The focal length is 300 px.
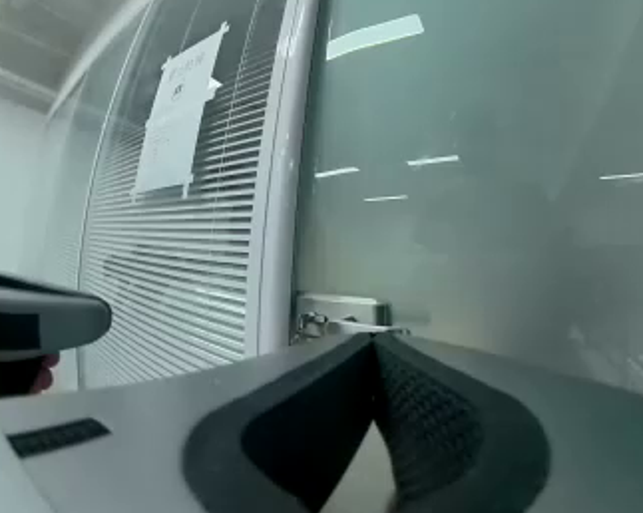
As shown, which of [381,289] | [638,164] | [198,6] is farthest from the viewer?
[198,6]

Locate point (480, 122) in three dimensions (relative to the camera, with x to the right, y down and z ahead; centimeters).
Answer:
(22.5, -18.4, 35.6)

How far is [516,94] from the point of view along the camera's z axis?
1.057 feet

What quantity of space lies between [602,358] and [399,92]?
1.589ft

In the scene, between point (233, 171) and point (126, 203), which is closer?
point (233, 171)

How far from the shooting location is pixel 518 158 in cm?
32.9

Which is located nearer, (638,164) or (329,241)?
(638,164)

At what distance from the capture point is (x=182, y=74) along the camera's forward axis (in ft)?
2.582

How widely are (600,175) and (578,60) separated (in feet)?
0.567

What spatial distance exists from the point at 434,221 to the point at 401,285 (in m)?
0.105

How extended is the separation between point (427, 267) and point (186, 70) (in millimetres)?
883

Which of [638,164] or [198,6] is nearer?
[638,164]

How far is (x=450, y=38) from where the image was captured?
0.372 meters

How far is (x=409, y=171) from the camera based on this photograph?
424 millimetres

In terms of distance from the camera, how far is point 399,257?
17.12 inches

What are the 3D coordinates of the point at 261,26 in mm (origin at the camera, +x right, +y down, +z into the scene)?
(-166, -548, 597)

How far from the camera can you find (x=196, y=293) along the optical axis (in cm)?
68.0

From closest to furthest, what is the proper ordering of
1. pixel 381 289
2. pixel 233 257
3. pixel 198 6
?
pixel 381 289, pixel 233 257, pixel 198 6

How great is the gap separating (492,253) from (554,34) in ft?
1.121

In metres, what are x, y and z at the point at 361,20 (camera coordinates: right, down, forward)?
(0.068, -0.464, 0.474)

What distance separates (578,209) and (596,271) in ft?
0.261

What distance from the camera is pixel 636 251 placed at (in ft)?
0.814

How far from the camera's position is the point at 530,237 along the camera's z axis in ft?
1.072
